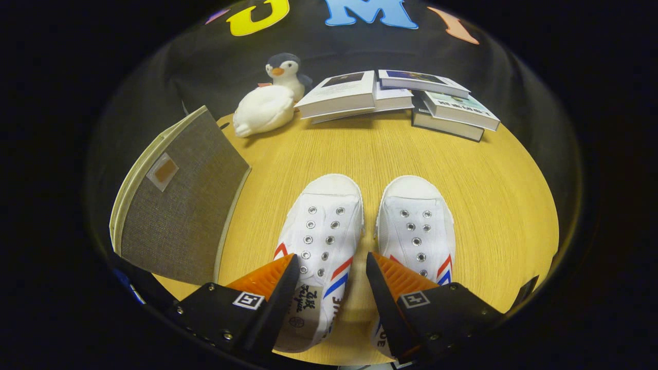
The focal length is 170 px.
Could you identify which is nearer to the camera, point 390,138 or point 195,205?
point 195,205

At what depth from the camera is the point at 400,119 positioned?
314 mm

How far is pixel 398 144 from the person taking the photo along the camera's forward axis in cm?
26.9

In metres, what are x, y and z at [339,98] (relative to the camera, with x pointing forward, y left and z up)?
(0.265, -0.010, 0.194)

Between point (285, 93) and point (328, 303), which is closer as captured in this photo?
point (328, 303)

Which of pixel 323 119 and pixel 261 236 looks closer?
pixel 261 236

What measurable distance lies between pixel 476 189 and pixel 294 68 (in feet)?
1.700

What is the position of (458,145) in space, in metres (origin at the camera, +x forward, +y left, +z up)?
(0.243, -0.237, 0.101)

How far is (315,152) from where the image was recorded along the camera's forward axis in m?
0.293

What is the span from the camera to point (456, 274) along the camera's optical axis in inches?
5.22

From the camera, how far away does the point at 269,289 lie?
0.272 ft

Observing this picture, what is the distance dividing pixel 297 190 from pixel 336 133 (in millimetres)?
158

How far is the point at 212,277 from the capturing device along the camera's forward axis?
0.175 meters

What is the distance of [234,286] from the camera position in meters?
0.078

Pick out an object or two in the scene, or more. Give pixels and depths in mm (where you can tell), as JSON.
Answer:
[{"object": "round wooden table", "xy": [478, 185], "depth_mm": 191}, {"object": "plush penguin", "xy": [291, 75], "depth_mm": 350}, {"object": "storage box", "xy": [180, 205]}]

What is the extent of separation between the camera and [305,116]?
1.037 ft

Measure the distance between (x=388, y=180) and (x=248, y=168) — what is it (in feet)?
0.839

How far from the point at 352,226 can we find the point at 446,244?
0.093 meters
